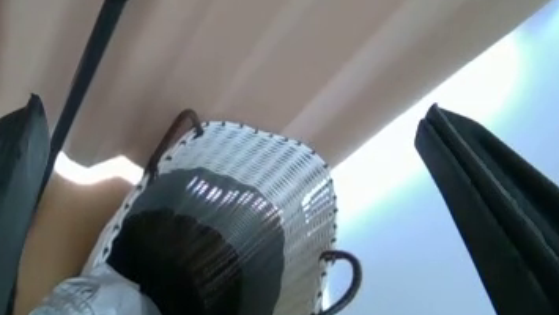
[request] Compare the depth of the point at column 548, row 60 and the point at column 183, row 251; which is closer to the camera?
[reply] The point at column 548, row 60
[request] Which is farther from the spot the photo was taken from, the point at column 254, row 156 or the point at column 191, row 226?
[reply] The point at column 191, row 226
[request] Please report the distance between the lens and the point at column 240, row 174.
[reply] 1.001 m
